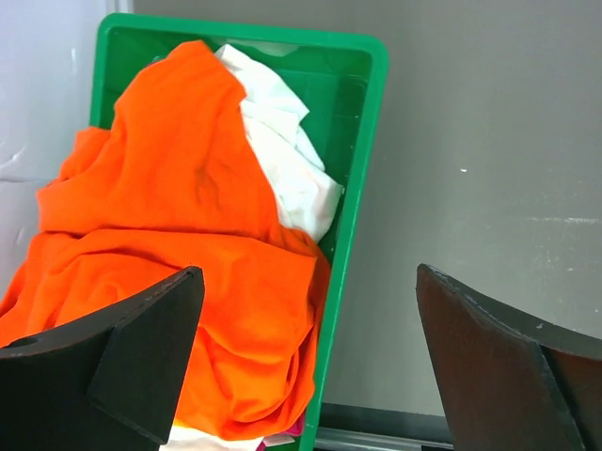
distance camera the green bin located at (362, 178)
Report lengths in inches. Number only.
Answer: 10.7
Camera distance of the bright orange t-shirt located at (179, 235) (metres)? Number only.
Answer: 0.258
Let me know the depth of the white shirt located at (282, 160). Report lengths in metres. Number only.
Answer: 0.317
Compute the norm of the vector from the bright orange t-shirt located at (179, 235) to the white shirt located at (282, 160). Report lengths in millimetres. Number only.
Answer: 110
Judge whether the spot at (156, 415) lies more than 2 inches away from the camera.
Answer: yep
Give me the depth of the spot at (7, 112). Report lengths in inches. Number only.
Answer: 12.7
